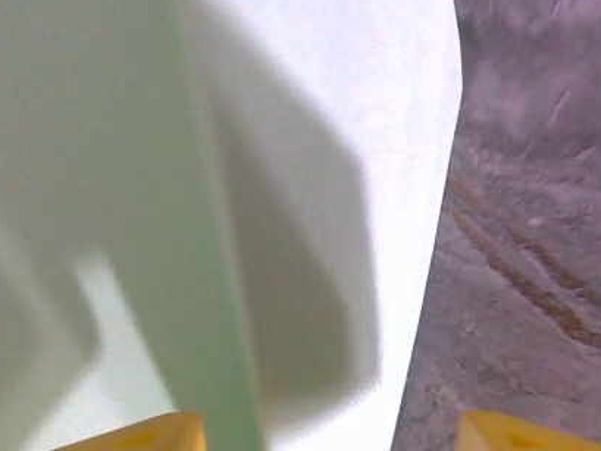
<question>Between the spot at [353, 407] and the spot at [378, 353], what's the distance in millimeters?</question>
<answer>12</answer>
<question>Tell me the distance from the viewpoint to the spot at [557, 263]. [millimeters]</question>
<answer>99</answer>
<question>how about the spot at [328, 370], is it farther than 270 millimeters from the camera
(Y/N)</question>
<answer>N</answer>
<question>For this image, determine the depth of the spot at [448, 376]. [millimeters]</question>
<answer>109</answer>
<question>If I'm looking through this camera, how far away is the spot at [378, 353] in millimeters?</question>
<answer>112</answer>
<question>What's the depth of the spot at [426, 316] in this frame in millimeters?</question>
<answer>110</answer>
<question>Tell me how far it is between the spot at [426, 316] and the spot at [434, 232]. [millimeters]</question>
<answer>16</answer>
